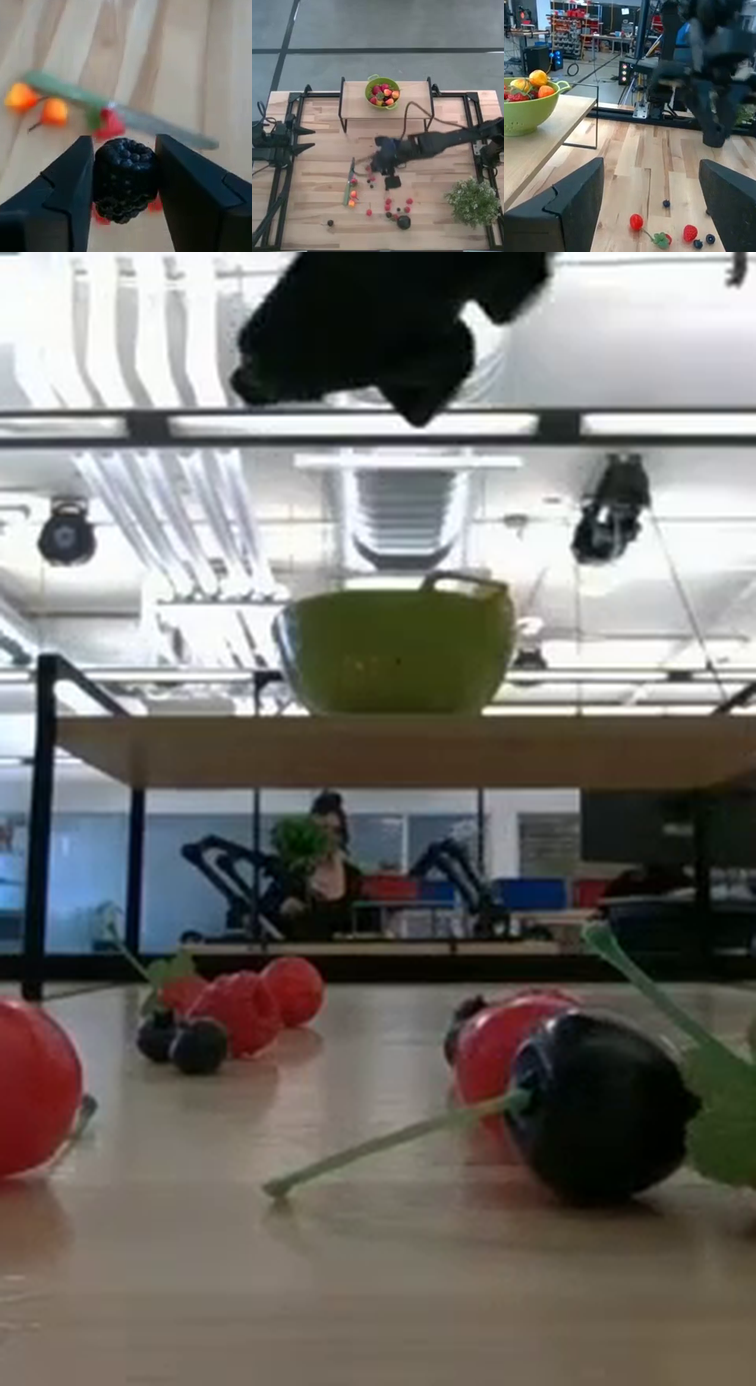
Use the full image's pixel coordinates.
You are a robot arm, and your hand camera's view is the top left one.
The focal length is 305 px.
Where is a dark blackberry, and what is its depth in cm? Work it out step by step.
Position in the image: (125, 178)
Edges: (126, 138), (126, 222)
Size in the image = 222 - 138 = 84 px
Actual size ≈ 2.8 cm
Depth = focal length · actual size / size in the image = 305 · 2.8 / 84 = 10.2 cm
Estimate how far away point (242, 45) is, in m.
0.38
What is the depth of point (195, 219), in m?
0.08
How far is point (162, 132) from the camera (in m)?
0.32
